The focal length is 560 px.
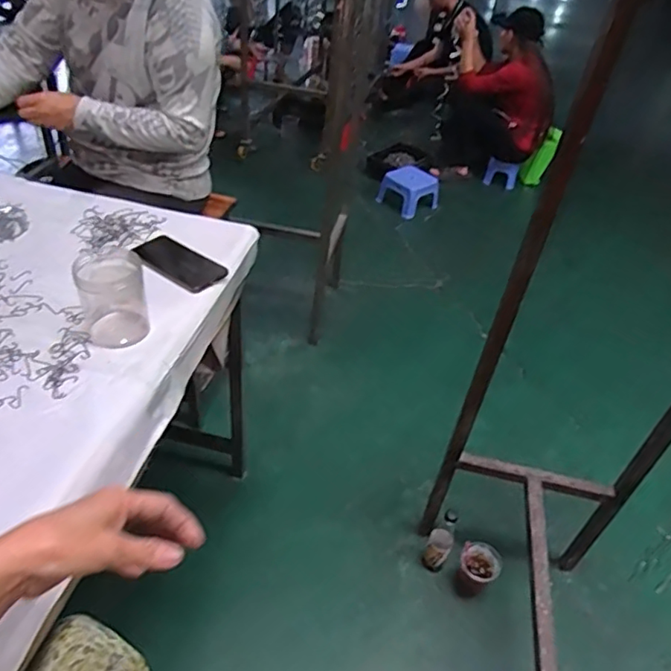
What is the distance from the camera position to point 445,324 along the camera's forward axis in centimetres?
215.6

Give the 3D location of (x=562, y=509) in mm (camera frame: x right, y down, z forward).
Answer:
(649, 498, 1600)

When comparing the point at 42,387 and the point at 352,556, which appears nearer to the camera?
the point at 42,387

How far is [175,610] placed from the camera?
1.32m

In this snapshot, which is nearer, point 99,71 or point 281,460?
point 99,71

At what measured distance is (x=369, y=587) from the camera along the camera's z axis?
1415 mm

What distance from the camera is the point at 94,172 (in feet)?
4.19

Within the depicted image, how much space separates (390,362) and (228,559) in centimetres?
84.5

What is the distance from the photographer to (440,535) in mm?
1406

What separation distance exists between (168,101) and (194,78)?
0.239 feet

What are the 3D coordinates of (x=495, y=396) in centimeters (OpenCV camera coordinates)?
(53.6, 20.3, 187.3)

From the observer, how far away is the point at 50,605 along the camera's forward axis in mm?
581

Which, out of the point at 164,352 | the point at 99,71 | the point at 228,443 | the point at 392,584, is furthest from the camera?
the point at 228,443

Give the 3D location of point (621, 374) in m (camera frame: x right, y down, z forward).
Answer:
(1.106, 0.151, 2.166)

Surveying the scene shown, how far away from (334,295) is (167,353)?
4.615 ft

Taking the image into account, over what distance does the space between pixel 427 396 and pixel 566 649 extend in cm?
77.6

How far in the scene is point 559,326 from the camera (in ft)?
7.44

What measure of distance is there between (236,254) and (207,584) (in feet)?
2.75

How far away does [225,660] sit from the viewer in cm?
126.5

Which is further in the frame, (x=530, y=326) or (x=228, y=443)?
(x=530, y=326)

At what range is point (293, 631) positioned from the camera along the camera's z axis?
1.33 m

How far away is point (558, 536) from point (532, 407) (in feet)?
1.48

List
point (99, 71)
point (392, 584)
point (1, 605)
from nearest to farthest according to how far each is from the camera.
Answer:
point (1, 605)
point (99, 71)
point (392, 584)
